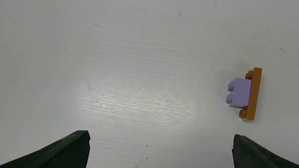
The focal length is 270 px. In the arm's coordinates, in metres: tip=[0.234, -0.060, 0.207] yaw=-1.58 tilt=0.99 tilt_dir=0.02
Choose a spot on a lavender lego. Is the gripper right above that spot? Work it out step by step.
Lavender lego: at (238, 91)
Going straight down, the gripper lands at: (174, 138)
Offset right in the image ~ 0.076 m
Offset up in the image ~ 0.057 m
Image right, in the arm's axes = (cos(yaw), sin(yaw)) = (cos(-1.58), sin(-1.58)) = (-0.009, -1.000)
Image up, in the arm's axes = (-sin(yaw), cos(yaw)) = (1.000, -0.009)
Move = offset right * image right + offset up * image up = 0.076 * (-0.009, -1.000) + 0.057 * (1.000, -0.009) = (0.056, -0.077) m
New position = tip + move = (0.234, -0.060) + (0.056, -0.077) = (0.290, -0.137) m
Distance to move = sqrt(0.056**2 + (-0.077)**2) = 0.095 m
Lined up (within 0.02 m)? 0.095 >= 0.02, so no
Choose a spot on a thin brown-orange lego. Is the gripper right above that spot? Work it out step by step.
Thin brown-orange lego: at (251, 94)
Going straight down, the gripper lands at: (174, 138)
Offset right in the image ~ 0.093 m
Offset up in the image ~ 0.052 m
Image right, in the arm's axes = (cos(yaw), sin(yaw)) = (cos(-1.58), sin(-1.58)) = (-0.009, -1.000)
Image up, in the arm's axes = (-sin(yaw), cos(yaw)) = (1.000, -0.009)
Move = offset right * image right + offset up * image up = 0.093 * (-0.009, -1.000) + 0.052 * (1.000, -0.009) = (0.051, -0.093) m
New position = tip + move = (0.234, -0.060) + (0.051, -0.093) = (0.285, -0.153) m
Distance to move = sqrt(0.051**2 + (-0.093)**2) = 0.106 m
Lined up (within 0.02 m)? 0.106 >= 0.02, so no
